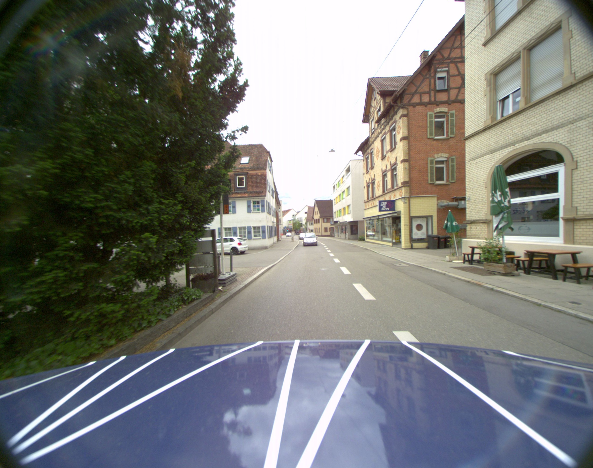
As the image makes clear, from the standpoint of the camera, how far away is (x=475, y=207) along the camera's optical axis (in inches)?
359

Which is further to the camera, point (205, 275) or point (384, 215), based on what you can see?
point (384, 215)

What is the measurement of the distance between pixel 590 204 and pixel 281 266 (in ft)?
34.5

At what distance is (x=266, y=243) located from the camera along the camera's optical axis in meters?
21.7

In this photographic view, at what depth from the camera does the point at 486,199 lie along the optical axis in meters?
8.57

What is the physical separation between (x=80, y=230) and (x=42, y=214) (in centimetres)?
31

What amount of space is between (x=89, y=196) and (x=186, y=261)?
1530 millimetres

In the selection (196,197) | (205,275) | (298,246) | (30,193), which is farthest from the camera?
(298,246)

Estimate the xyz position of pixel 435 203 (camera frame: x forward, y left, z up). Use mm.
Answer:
(15135, -9975, 2386)

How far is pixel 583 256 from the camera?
5.75m

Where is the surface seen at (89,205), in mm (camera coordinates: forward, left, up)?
(2066, 2069, 303)

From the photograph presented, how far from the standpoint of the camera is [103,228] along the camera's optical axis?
7.15 feet

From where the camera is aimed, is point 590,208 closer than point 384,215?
Yes

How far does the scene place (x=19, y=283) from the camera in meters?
2.22

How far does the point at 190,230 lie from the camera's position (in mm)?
3642

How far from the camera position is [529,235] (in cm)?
724

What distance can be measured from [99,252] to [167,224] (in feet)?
2.64

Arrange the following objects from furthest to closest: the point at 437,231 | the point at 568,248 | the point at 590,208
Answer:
the point at 437,231
the point at 568,248
the point at 590,208

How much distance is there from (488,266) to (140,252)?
9.25 m

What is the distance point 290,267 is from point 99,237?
344 inches

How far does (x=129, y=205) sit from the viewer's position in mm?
2269

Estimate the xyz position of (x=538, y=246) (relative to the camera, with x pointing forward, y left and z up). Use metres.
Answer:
(6.88, -7.96, -0.33)

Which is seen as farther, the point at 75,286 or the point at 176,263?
the point at 176,263
